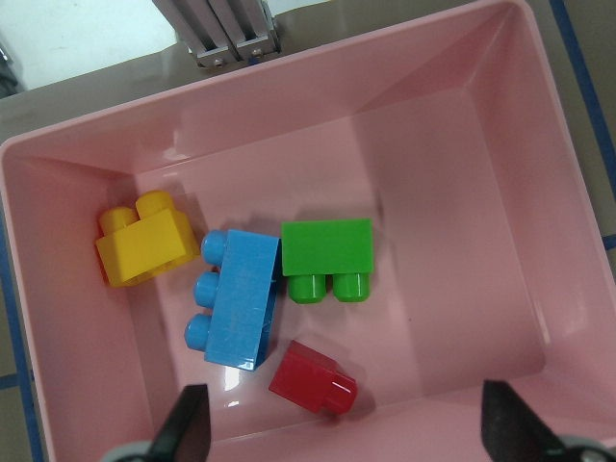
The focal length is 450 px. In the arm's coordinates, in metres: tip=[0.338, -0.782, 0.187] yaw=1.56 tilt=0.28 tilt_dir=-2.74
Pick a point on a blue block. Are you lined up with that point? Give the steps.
Blue block: at (232, 336)
Spot straight below the gripper: (355, 339)
Gap right in the image ~ -0.085 m
Gap up in the image ~ 0.007 m
Image right, in the arm's axes = (cos(yaw), sin(yaw)) = (cos(1.56), sin(1.56)) = (0.011, 1.000)
Image up, in the arm's axes = (-sin(yaw), cos(yaw)) = (-1.000, 0.011)
Move = gap right * image right + gap up * image up = -0.085 * (0.011, 1.000) + 0.007 * (-1.000, 0.011) = (-0.008, -0.085) m
Target = tip + move = (0.338, -0.782) + (-0.008, -0.085) = (0.330, -0.867) m
Length of the move = sqrt((-0.008)**2 + (-0.085)**2) = 0.085 m
Lined up (within 0.02 m)? 0.085 >= 0.02, so no
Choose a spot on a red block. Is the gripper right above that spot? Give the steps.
Red block: at (306, 379)
Spot straight below the gripper: (355, 339)
Gap right in the image ~ -0.034 m
Gap up in the image ~ -0.024 m
Image right, in the arm's axes = (cos(yaw), sin(yaw)) = (cos(1.56), sin(1.56)) = (0.011, 1.000)
Image up, in the arm's axes = (-sin(yaw), cos(yaw)) = (-1.000, 0.011)
Move = gap right * image right + gap up * image up = -0.034 * (0.011, 1.000) + (-0.024) * (-1.000, 0.011) = (0.024, -0.034) m
Target = tip + move = (0.338, -0.782) + (0.024, -0.034) = (0.362, -0.816) m
Length of the move = sqrt(0.024**2 + (-0.034)**2) = 0.042 m
Lined up (within 0.02 m)? 0.042 >= 0.02, so no
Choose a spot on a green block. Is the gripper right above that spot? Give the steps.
Green block: at (320, 249)
Spot straight below the gripper: (355, 339)
Gap right in the image ~ -0.021 m
Gap up in the image ~ 0.065 m
Image right, in the arm's axes = (cos(yaw), sin(yaw)) = (cos(1.56), sin(1.56)) = (0.011, 1.000)
Image up, in the arm's axes = (-sin(yaw), cos(yaw)) = (-1.000, 0.011)
Move = gap right * image right + gap up * image up = -0.021 * (0.011, 1.000) + 0.065 * (-1.000, 0.011) = (-0.065, -0.020) m
Target = tip + move = (0.338, -0.782) + (-0.065, -0.020) = (0.273, -0.802) m
Length of the move = sqrt((-0.065)**2 + (-0.020)**2) = 0.068 m
Lined up (within 0.02 m)? 0.068 >= 0.02, so no
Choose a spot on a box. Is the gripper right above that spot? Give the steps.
Box: at (422, 125)
Spot straight below the gripper: (355, 339)
Gap right in the image ~ 0.057 m
Gap up in the image ~ 0.161 m
Image right, in the arm's axes = (cos(yaw), sin(yaw)) = (cos(1.56), sin(1.56)) = (0.011, 1.000)
Image up, in the arm's axes = (-sin(yaw), cos(yaw)) = (-1.000, 0.011)
Move = gap right * image right + gap up * image up = 0.057 * (0.011, 1.000) + 0.161 * (-1.000, 0.011) = (-0.160, 0.059) m
Target = tip + move = (0.338, -0.782) + (-0.160, 0.059) = (0.178, -0.723) m
Length of the move = sqrt((-0.160)**2 + 0.059**2) = 0.171 m
Lined up (within 0.02 m)? 0.171 >= 0.02, so no
